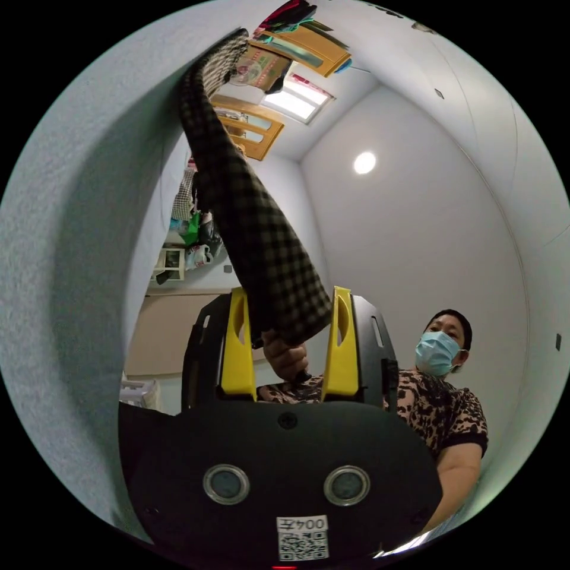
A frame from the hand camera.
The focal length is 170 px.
**Which lies at the greater depth: the point at x=424, y=289 or the point at x=399, y=290? Format: JSON**
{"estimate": "point at x=399, y=290"}

**Which lies at the greater depth: the point at x=331, y=186 or the point at x=187, y=263? Format: JSON**
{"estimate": "point at x=331, y=186"}

**Which lies at the greater depth: the point at x=394, y=230 or the point at x=332, y=270? Format: JSON**
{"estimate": "point at x=332, y=270"}

**Could you work out the distance between the point at x=399, y=290 and the point at x=424, y=289 in cm? Format: JSON**
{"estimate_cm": 41}

